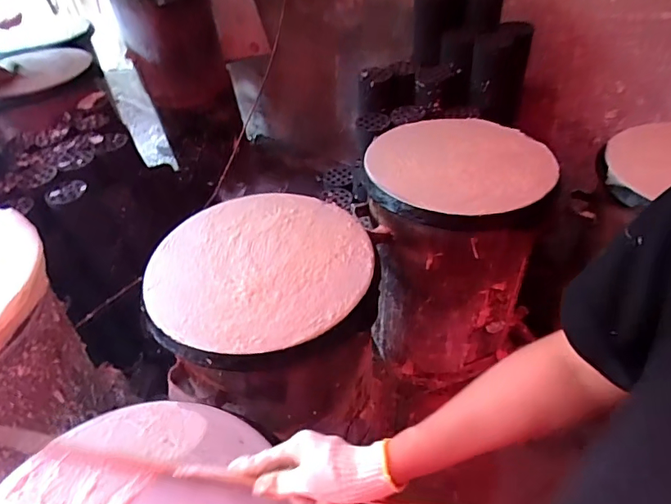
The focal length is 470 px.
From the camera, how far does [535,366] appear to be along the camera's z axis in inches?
16.32

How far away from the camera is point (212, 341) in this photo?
0.657 meters

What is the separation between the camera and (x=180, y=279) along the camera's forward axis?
75.1cm

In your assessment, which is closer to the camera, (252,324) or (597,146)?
(252,324)

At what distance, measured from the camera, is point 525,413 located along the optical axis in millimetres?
417

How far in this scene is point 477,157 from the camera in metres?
0.950

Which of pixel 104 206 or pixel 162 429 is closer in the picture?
pixel 162 429

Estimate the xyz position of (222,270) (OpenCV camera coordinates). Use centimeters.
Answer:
(-18.1, 3.1, 75.1)

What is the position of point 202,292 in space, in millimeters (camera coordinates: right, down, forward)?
(-208, 63, 728)

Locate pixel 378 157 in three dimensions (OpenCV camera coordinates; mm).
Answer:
(85, -186, 935)

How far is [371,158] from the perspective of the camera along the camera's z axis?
3.058 ft

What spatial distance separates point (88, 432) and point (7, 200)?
853 mm

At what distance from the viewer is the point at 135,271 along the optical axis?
1.335 meters

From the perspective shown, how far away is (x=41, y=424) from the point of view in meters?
0.796

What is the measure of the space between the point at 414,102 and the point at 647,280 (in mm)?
1221

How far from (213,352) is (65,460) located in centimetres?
21.1

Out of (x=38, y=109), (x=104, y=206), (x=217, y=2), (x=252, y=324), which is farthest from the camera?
(x=217, y=2)

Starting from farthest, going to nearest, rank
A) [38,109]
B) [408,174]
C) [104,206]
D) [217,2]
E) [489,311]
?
[217,2], [38,109], [104,206], [489,311], [408,174]

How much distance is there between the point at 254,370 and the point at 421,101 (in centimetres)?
103.7

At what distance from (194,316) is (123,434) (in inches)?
7.43

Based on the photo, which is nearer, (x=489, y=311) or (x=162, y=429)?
(x=162, y=429)

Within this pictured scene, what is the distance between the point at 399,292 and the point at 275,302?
1.258 feet

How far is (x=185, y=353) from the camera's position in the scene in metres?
0.670
